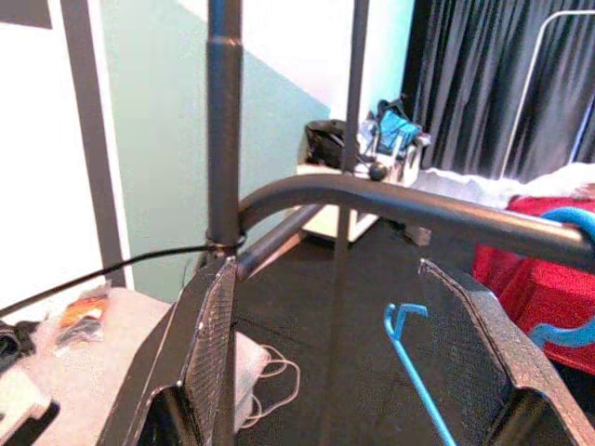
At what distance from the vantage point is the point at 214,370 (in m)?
0.083

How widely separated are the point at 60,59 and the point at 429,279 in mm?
1028

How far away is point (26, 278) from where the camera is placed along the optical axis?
0.905 meters

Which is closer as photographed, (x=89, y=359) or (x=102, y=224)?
(x=89, y=359)

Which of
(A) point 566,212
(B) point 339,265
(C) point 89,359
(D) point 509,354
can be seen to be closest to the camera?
(D) point 509,354

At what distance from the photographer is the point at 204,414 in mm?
75

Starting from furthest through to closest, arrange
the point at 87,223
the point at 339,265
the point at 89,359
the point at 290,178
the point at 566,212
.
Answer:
the point at 87,223 > the point at 89,359 > the point at 339,265 > the point at 290,178 > the point at 566,212

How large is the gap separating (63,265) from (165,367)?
3.570 ft

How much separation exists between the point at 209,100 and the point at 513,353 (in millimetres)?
160

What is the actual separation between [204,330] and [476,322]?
0.057 meters

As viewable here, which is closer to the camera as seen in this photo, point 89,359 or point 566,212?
point 566,212

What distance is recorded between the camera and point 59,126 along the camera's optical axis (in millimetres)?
894

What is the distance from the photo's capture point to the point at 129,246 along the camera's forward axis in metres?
1.176

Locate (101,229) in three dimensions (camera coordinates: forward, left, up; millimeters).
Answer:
(1051, 552, -43)

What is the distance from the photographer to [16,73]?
31.35 inches

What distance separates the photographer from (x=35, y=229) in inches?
35.35

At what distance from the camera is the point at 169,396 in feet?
0.214

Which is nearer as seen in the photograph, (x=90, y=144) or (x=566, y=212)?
(x=566, y=212)

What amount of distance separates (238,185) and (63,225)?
0.946 m

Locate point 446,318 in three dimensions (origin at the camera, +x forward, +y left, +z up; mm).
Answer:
(92, -37, -26)

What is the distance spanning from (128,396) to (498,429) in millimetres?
69

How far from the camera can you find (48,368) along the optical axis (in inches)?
30.17

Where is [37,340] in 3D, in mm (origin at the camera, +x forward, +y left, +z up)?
(833, 581, -281)
